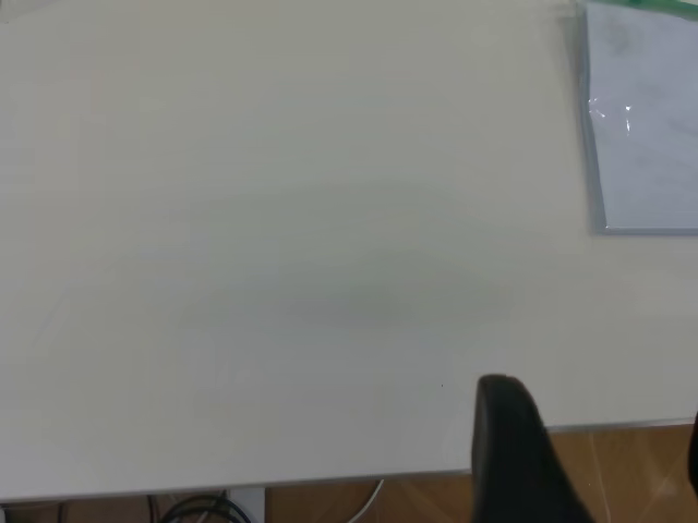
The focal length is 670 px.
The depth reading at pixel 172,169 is fifty-four centimetres.
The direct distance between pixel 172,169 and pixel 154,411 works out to twenty centimetres.
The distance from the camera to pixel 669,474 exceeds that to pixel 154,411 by seventy-one centimetres.
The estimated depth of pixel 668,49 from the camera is fifty-nine centimetres.
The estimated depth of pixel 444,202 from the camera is fifty-three centimetres.
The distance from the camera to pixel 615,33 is sixty centimetres.
